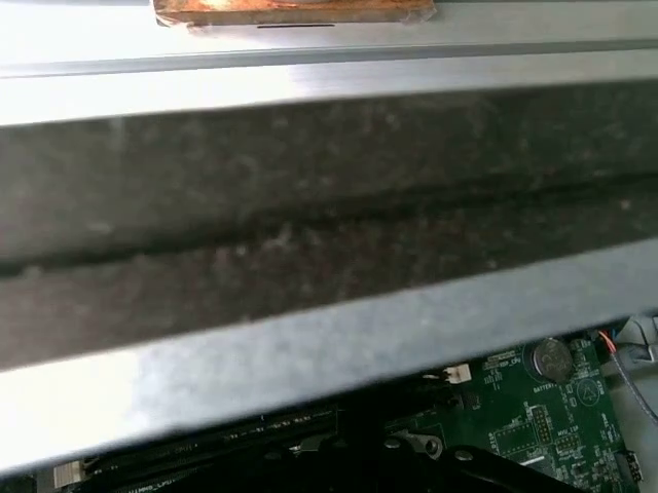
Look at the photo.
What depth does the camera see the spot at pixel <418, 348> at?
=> 26mm.
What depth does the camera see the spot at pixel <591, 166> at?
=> 30mm.
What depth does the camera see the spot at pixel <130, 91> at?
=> 201mm.
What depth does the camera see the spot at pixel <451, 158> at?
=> 28mm.
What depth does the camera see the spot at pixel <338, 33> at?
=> 231mm.
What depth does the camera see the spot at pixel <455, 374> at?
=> 163mm.
